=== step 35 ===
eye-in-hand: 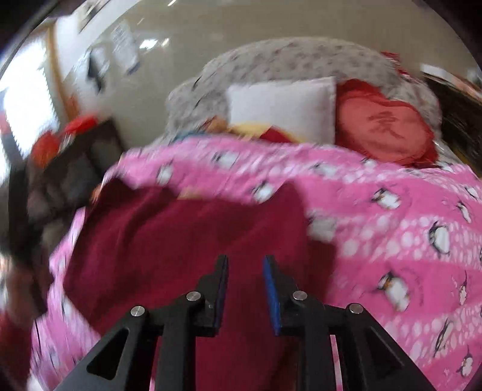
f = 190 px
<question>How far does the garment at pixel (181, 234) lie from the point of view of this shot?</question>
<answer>19.4 centimetres.</answer>
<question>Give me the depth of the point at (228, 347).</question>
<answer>11.2 centimetres.</answer>
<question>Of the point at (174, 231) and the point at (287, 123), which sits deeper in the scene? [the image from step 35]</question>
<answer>The point at (287, 123).</answer>
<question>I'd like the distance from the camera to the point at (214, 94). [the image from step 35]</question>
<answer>68.3 centimetres.</answer>
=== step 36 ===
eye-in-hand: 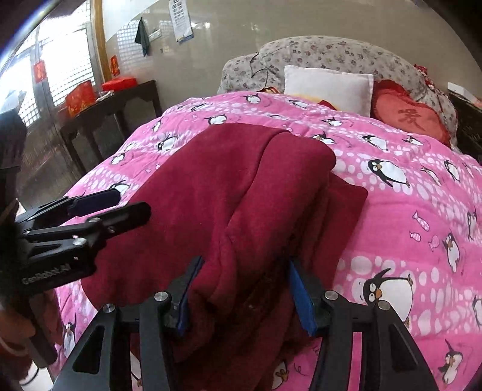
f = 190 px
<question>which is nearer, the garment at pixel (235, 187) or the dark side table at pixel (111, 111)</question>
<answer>The garment.</answer>
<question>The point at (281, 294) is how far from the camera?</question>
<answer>9.5 centimetres.</answer>
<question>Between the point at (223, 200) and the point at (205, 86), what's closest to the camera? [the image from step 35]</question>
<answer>The point at (223, 200).</answer>
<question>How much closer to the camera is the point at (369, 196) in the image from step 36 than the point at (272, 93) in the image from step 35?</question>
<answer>39.3 centimetres.</answer>
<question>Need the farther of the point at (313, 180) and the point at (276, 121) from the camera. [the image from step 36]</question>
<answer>The point at (276, 121).</answer>
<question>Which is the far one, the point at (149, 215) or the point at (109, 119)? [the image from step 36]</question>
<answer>The point at (109, 119).</answer>
